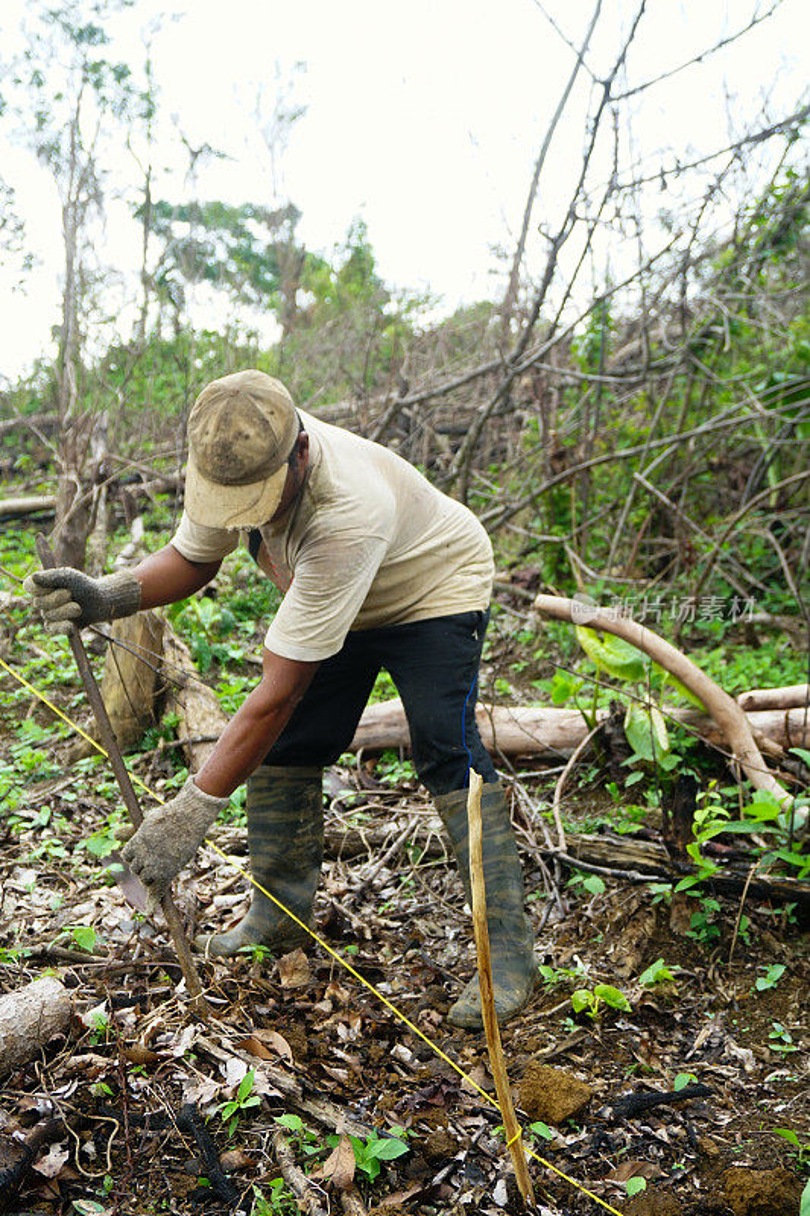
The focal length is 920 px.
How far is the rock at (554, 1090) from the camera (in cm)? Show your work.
Opposite edges: (518, 1085), (588, 1104)
Actual size ~ 18.5 cm
Size in pixels = sqrt((588 - 518)**2 + (1104 - 1085)**2) = 73 px
Depth = focal length * actual size / size in pixels = 920 * 18.5 / 73 = 233.2 cm
